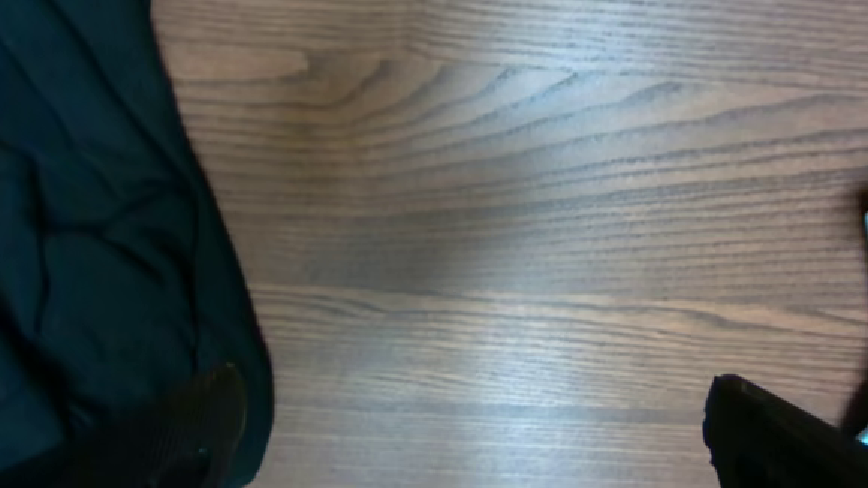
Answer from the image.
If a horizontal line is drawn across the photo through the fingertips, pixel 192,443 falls below it.
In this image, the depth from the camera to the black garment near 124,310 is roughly 254 millimetres.
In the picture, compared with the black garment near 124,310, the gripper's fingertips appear lower.
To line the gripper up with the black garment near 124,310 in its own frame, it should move 186 millimetres to the left and 82 millimetres down.
